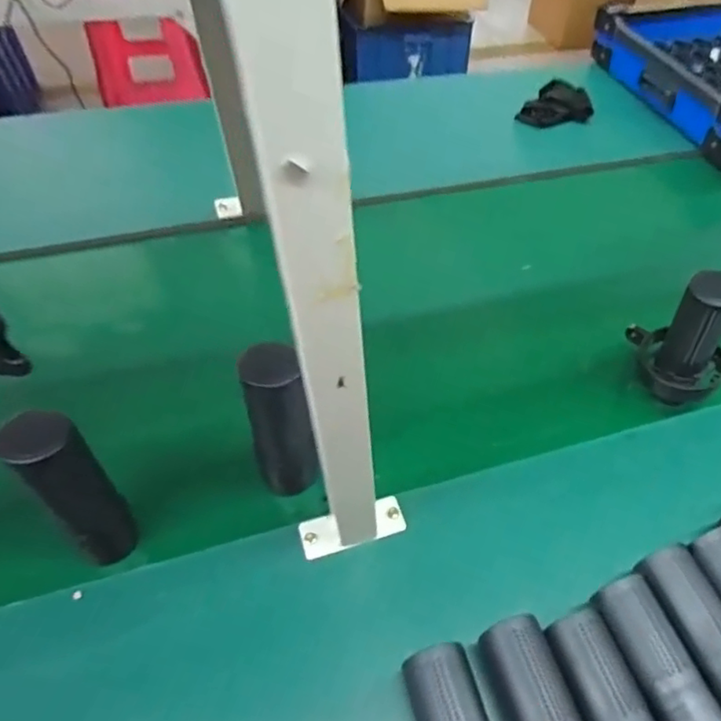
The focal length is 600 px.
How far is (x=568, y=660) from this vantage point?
1.458 ft

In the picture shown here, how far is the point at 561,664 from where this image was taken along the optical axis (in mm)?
446

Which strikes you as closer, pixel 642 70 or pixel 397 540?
pixel 397 540

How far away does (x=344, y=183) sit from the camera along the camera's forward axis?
0.298 metres

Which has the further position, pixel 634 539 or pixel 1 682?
pixel 634 539

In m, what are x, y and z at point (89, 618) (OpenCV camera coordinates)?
(-0.237, 0.233, 0.554)

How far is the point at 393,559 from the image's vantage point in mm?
634

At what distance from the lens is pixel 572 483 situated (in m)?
0.654

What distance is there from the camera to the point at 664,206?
922 mm

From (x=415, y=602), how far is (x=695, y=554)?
11.65 inches

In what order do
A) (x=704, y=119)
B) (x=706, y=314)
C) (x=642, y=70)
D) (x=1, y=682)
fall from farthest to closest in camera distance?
(x=642, y=70)
(x=704, y=119)
(x=706, y=314)
(x=1, y=682)

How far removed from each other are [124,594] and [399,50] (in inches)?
94.63

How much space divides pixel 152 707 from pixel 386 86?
3.372ft

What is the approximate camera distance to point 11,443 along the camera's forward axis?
0.478m

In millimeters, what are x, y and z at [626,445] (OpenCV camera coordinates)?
(308, 98, 648)

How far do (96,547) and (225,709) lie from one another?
0.197 m

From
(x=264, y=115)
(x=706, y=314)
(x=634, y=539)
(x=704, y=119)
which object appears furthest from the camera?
(x=704, y=119)

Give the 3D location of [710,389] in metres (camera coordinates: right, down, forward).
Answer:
(0.392, 0.031, 0.621)

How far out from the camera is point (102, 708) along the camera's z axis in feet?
1.748

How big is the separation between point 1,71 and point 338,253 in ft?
7.881

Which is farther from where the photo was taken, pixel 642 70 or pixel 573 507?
pixel 642 70

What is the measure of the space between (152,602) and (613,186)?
85.9 cm

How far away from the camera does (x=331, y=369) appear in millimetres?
387
